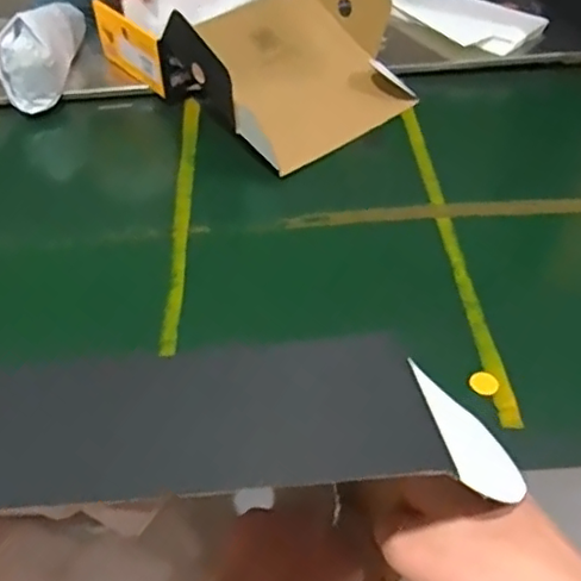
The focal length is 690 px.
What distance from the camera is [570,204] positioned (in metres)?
0.933

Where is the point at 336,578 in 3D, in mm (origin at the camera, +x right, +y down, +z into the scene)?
(27, 172, 422)

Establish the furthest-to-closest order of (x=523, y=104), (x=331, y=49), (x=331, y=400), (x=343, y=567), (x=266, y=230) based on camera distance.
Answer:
(x=523, y=104), (x=331, y=49), (x=266, y=230), (x=343, y=567), (x=331, y=400)

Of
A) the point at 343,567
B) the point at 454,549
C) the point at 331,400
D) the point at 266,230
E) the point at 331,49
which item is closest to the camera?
the point at 454,549

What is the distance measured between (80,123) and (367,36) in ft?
1.709

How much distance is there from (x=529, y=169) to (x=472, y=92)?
0.566 feet

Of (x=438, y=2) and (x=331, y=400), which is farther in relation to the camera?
(x=438, y=2)

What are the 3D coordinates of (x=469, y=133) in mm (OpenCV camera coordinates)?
(321, -282, 1248)

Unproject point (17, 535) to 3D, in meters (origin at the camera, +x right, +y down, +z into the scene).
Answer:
(-0.200, 0.179, 0.505)

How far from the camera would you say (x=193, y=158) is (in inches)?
41.36

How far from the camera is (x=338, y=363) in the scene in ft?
1.146

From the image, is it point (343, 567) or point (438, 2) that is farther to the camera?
point (438, 2)

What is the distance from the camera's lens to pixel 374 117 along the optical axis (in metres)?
1.079

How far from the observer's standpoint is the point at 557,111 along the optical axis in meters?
1.236

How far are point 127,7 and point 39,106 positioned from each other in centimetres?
22.0

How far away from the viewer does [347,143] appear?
41.20 inches

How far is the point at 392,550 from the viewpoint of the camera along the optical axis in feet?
1.026

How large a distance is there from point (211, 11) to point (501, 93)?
532 mm

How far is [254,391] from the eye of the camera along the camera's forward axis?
36.4cm

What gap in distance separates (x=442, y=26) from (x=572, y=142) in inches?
12.50

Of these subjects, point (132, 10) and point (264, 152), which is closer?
point (264, 152)

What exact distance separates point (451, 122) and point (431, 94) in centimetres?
6.1

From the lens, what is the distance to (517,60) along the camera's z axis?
1.208 m
